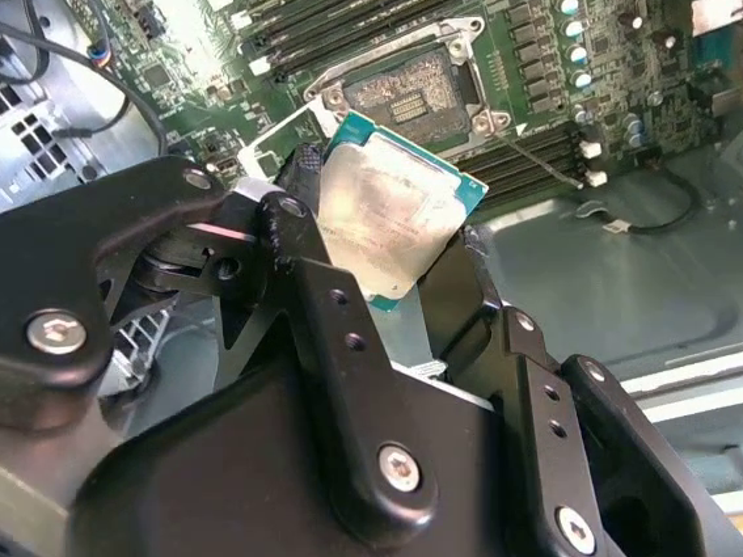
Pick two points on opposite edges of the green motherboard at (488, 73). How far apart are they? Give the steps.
Actual size ≈ 32.6 cm
Edge pixels: (119, 73), (739, 73)
Size in pixels = 739 − 119 = 620 px
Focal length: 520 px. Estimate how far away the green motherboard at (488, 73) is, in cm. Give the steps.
Distance from the camera = focal length × actual size / size in pixels = 520 × 32.6 / 620 = 27.3 cm
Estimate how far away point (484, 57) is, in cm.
27.6
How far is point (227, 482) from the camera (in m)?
0.06
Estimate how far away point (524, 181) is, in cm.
31.8
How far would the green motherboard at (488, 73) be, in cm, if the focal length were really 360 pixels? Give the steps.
Distance from the camera = focal length × actual size / size in pixels = 360 × 32.6 / 620 = 18.9 cm
